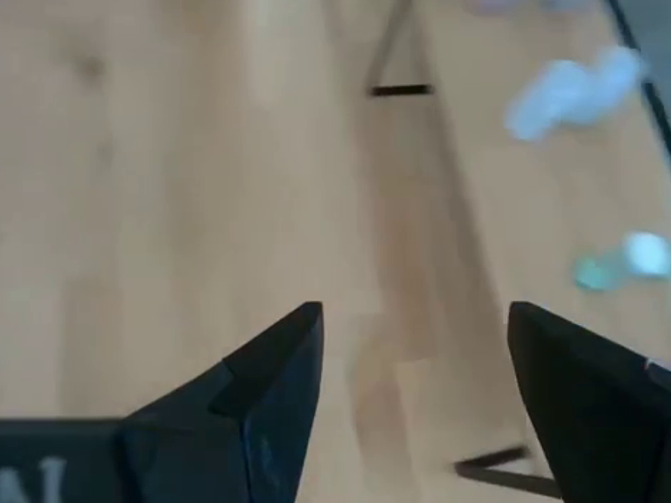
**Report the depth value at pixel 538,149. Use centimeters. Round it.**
36 centimeters.

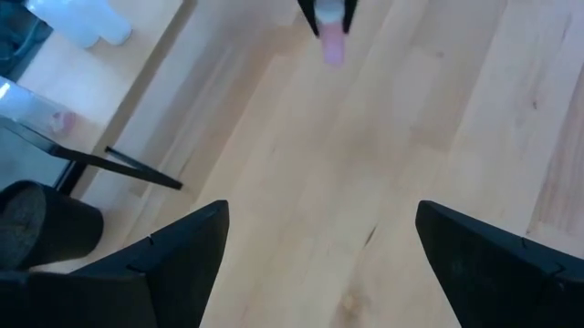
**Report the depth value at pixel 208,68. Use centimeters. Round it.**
50 centimeters.

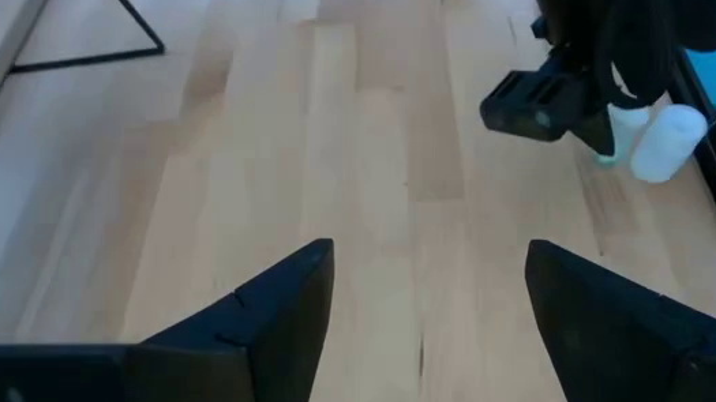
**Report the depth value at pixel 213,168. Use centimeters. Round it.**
43 centimeters.

